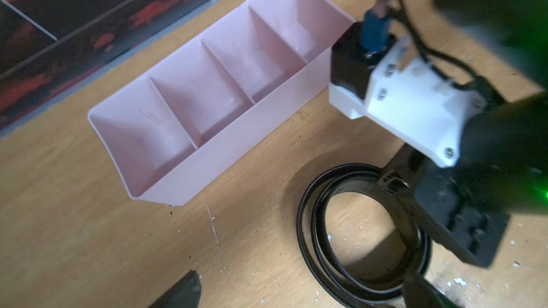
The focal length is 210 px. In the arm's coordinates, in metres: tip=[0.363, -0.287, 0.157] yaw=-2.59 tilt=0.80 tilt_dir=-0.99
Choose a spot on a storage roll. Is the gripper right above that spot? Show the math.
Storage roll: at (320, 247)
Spot straight below the gripper: (297, 252)
Error right in the picture ≈ 0.025 m
Error up in the picture ≈ 0.006 m
Picture right, in the arm's axes = (cos(yaw), sin(yaw)) = (cos(-2.59), sin(-2.59)) = (-0.852, -0.524)
Picture up, in the arm's axes = (-sin(yaw), cos(yaw)) = (0.524, -0.852)
Move = error right × picture right + error up × picture up = 0.025 × (-0.852, -0.524) + 0.006 × (0.524, -0.852) = (-0.018, -0.018) m
Target = tip + move = (0.363, -0.287) + (-0.018, -0.018) = (0.345, -0.305) m
Distance to move = √((-0.018)² + (-0.018)²) = 0.025 m
Lined up (within 0.02 m)? 0.025 ≥ 0.02, so no
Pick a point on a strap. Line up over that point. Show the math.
Strap: at (331, 275)
Spot straight below the gripper: (297, 252)
Error right in the picture ≈ 0.034 m
Error up in the picture ≈ -0.019 m
Picture right, in the arm's axes = (cos(yaw), sin(yaw)) = (cos(-2.59), sin(-2.59)) = (-0.852, -0.524)
Picture up, in the arm's axes = (-sin(yaw), cos(yaw)) = (0.524, -0.852)
Move = error right × picture right + error up × picture up = 0.034 × (-0.852, -0.524) + (-0.019) × (0.524, -0.852) = (-0.039, -0.002) m
Target = tip + move = (0.363, -0.287) + (-0.039, -0.002) = (0.324, -0.289) m
Distance to move = √((-0.039)² + (-0.002)²) = 0.039 m
Already lined up (within 0.02 m)? 0.039 ≥ 0.02, so no
